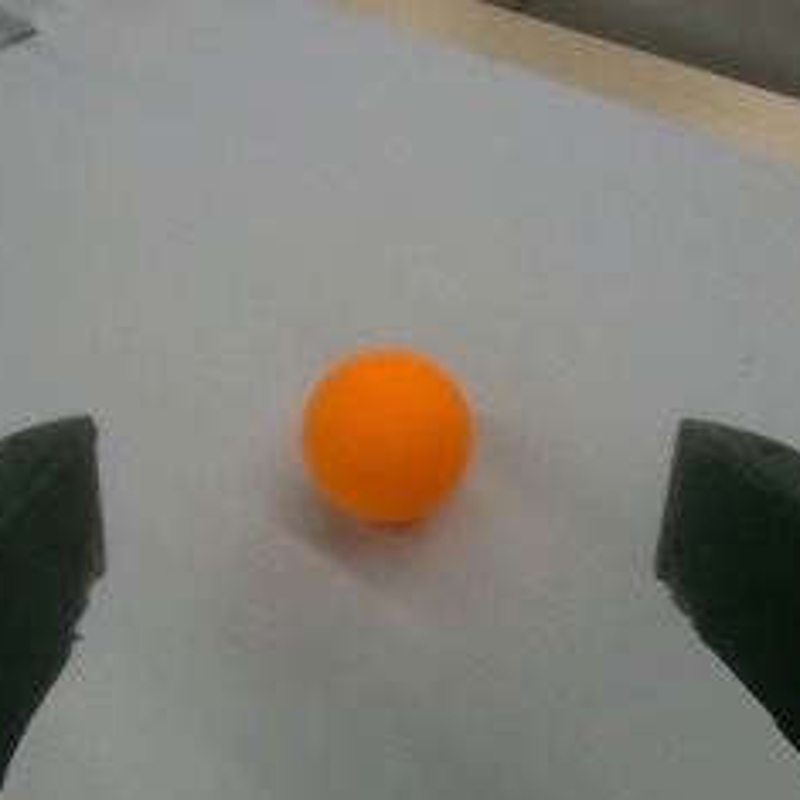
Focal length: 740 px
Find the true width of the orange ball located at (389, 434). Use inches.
Around 1.5 inches.
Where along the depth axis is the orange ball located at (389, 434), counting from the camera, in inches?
Around 6.4 inches.
